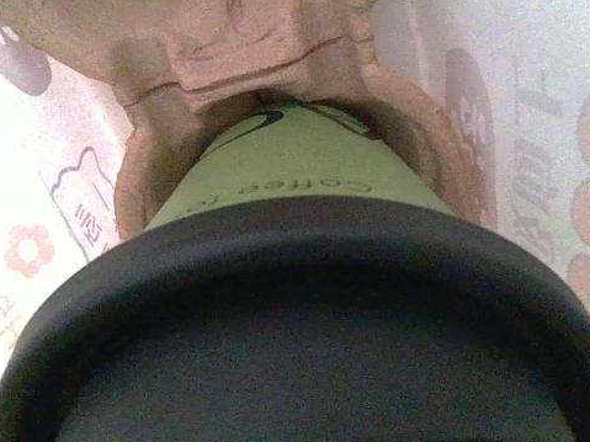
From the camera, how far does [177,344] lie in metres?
0.057

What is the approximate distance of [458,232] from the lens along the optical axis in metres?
0.060

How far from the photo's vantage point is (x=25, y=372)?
61mm

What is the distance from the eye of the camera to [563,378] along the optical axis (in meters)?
0.067

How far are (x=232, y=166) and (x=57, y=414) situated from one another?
1.93 inches

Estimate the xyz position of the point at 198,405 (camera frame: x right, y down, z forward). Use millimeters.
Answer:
(-10, 20, 51)

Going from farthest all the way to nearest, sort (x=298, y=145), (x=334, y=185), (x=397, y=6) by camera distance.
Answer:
(x=397, y=6) → (x=298, y=145) → (x=334, y=185)

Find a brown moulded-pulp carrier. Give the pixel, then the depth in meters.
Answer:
(163, 11), 0.135 meters

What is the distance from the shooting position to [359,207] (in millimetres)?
61

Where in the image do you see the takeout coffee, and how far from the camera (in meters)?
(286, 177), 0.077 meters

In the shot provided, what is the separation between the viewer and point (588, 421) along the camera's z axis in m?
0.068

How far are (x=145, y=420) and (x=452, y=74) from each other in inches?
5.64

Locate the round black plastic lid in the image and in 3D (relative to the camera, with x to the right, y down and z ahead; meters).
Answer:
(309, 345), at (0.002, 0.014, 0.053)

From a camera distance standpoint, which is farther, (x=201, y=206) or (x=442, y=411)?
(x=201, y=206)

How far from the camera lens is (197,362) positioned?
0.054 metres

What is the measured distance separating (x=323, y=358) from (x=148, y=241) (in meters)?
0.027

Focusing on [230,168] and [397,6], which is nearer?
[230,168]

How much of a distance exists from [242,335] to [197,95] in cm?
9.7

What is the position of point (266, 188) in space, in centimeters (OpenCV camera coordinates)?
(-0.4, -0.5, 7.3)

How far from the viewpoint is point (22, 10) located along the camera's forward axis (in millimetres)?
122
